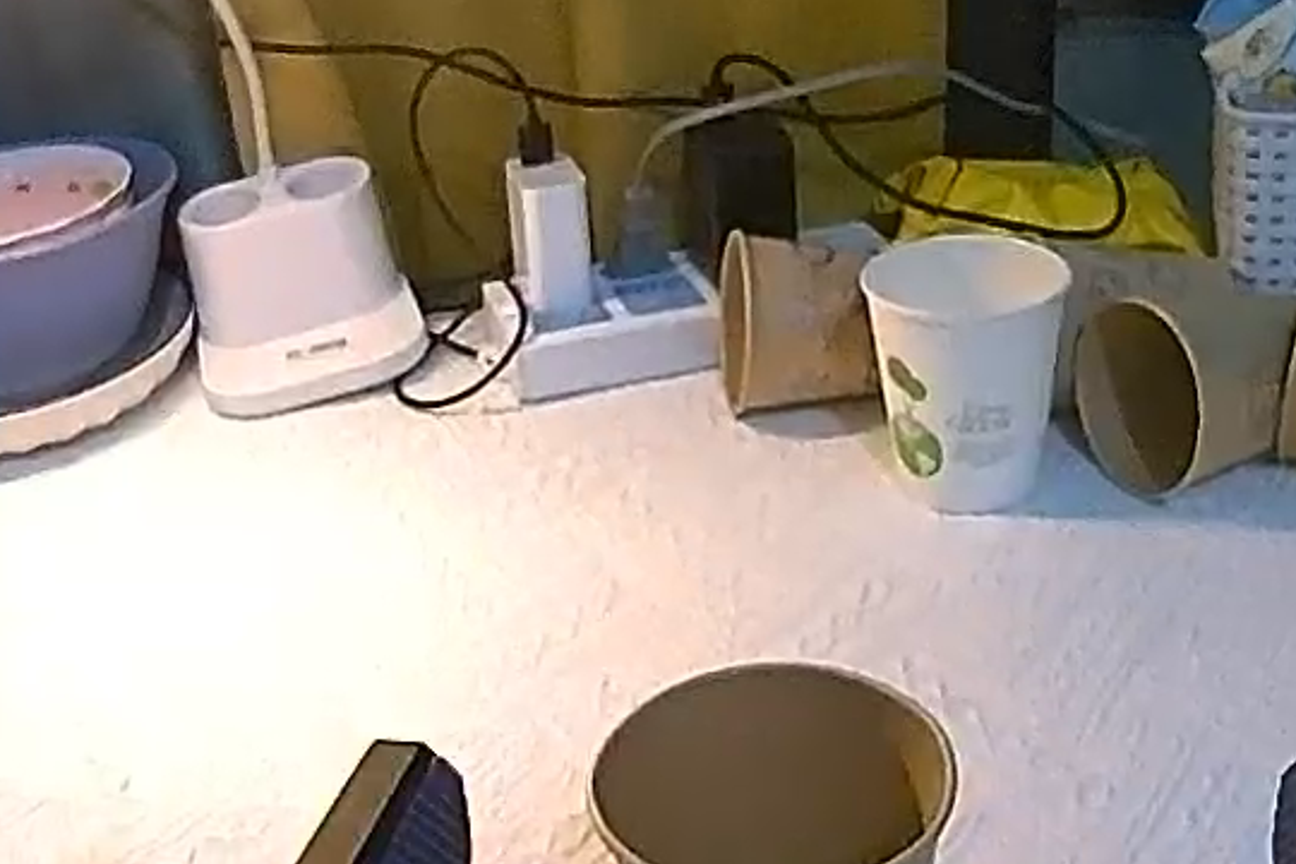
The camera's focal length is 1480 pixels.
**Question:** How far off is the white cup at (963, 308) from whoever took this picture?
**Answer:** 515 mm

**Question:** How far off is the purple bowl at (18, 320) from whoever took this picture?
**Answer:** 528 mm

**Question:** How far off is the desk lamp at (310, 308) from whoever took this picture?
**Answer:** 619 mm

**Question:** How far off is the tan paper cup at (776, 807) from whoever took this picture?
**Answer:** 318 mm

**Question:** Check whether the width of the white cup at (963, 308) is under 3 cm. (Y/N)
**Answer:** N

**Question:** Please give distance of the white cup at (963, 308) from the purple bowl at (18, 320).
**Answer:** 378 mm

